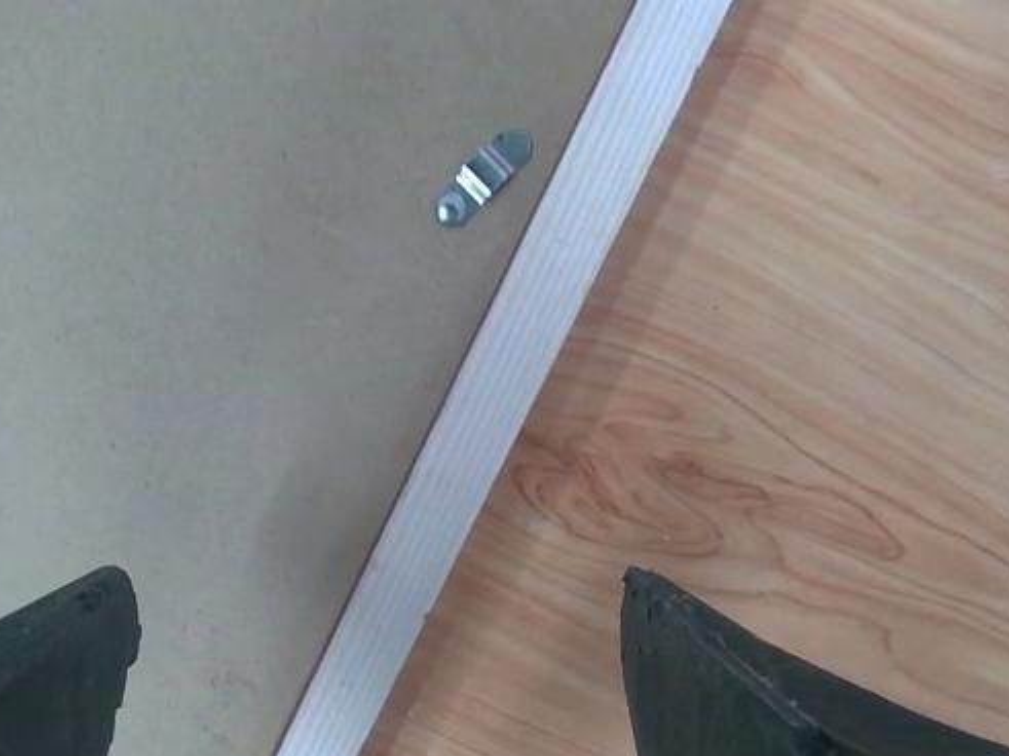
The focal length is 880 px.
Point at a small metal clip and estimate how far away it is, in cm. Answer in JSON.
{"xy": [504, 155], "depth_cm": 17.7}
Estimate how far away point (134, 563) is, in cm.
20.1
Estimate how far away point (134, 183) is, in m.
0.19
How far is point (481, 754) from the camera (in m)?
0.20
